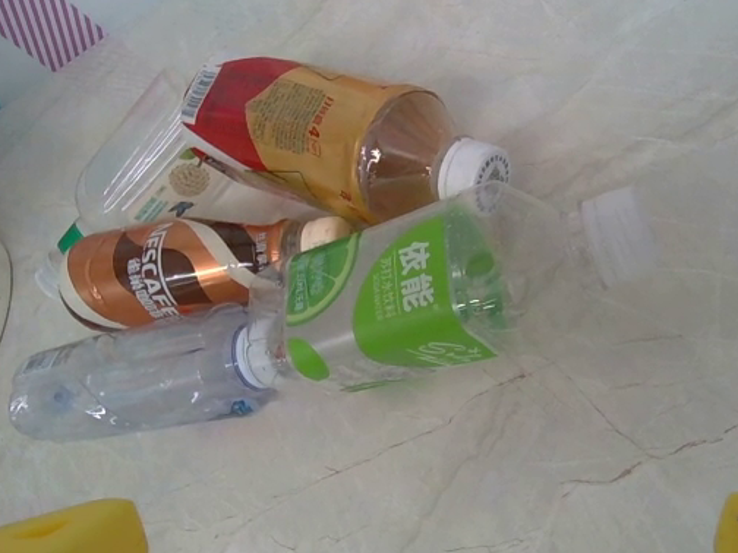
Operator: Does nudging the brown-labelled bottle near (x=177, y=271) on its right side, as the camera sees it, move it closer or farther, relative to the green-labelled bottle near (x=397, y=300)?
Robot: Farther
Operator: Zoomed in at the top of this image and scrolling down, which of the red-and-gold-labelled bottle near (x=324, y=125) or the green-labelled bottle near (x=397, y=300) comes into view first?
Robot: The red-and-gold-labelled bottle
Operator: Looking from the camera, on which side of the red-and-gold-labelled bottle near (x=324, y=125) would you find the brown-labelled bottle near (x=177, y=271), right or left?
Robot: Left
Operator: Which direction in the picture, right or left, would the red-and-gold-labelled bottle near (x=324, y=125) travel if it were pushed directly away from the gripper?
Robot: Left
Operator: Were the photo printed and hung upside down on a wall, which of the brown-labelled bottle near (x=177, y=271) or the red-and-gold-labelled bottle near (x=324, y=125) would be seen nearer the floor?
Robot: The red-and-gold-labelled bottle
